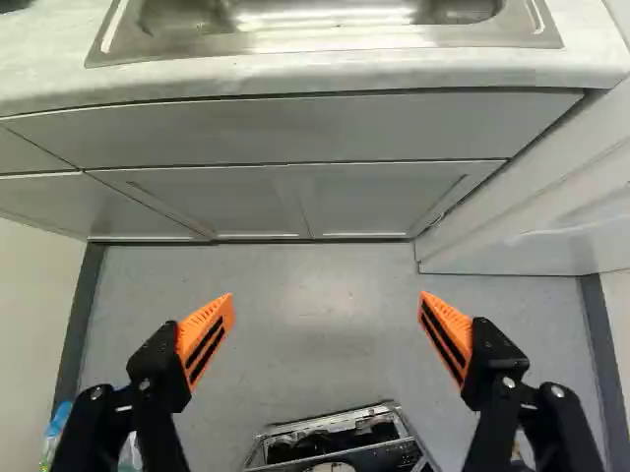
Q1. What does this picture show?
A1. It shows two orange-tipped grippers over the floor in front of a kitchen counter with a sink and grey cabinets.

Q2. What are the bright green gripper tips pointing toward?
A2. The gripper tips are orange, not green, and they point toward the grey cabinets.

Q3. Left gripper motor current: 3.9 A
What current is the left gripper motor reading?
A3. 3.9 A

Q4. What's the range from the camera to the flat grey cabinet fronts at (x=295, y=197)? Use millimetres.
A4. 642

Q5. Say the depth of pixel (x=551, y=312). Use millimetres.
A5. 1014

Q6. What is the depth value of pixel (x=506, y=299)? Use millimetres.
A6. 1030

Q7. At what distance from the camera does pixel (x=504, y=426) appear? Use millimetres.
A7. 88

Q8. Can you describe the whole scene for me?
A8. The view looks down at a kitchen area with a metal sink set into a pale countertop and grey cabinets underneath. Two black gripper arms with orange tips reach in over a light grey floor. Part of a dark device with a pale frame shows at the bottom edge, and a white panel stands on the right.

